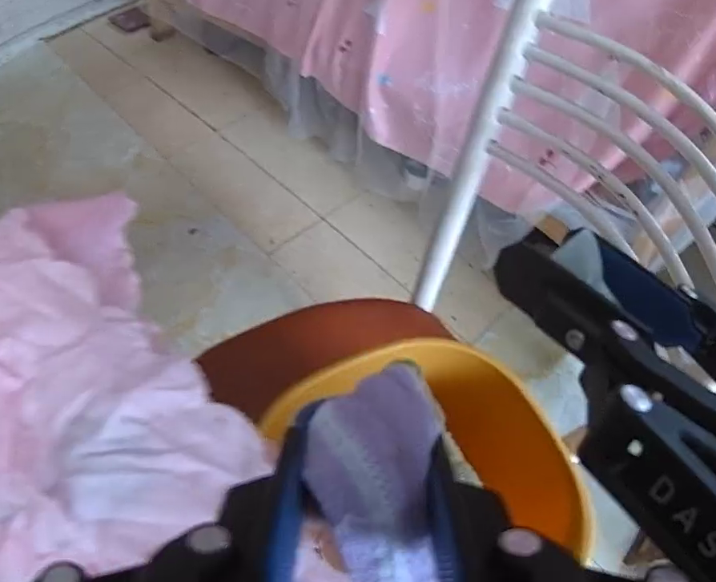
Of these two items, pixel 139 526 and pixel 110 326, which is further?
pixel 110 326

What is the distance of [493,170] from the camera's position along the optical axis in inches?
39.47

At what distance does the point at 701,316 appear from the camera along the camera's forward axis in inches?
5.42

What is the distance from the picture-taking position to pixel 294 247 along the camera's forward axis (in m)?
1.23

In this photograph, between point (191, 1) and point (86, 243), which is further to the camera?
point (191, 1)

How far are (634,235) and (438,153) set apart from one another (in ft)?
1.53

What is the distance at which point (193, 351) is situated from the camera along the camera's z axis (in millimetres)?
1038

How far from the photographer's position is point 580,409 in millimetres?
1063

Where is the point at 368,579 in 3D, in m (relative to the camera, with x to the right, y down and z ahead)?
(0.002, 0.065, 0.098)

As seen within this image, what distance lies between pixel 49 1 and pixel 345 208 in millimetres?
1875

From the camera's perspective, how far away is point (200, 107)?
4.969ft

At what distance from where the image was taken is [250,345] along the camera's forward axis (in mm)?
581

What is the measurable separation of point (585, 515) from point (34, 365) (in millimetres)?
345

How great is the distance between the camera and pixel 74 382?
195 mm

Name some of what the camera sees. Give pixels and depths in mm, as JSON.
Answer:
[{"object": "orange bin", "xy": [523, 403], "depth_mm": 339}, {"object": "brown seat", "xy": [324, 325], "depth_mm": 606}]

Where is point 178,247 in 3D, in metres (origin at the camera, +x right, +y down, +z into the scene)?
(-0.453, -0.116, 1.191)

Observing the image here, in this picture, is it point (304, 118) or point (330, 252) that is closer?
point (330, 252)

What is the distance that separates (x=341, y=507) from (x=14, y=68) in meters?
2.43
